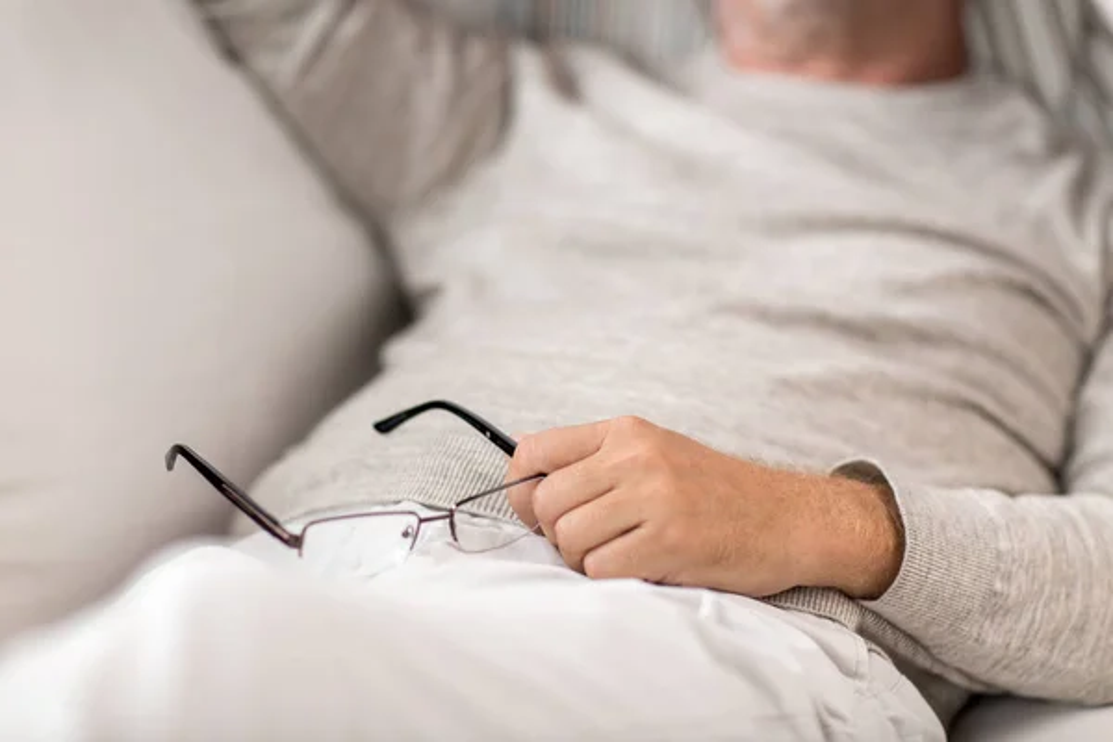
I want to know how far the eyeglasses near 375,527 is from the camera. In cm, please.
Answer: Approximately 85 cm.
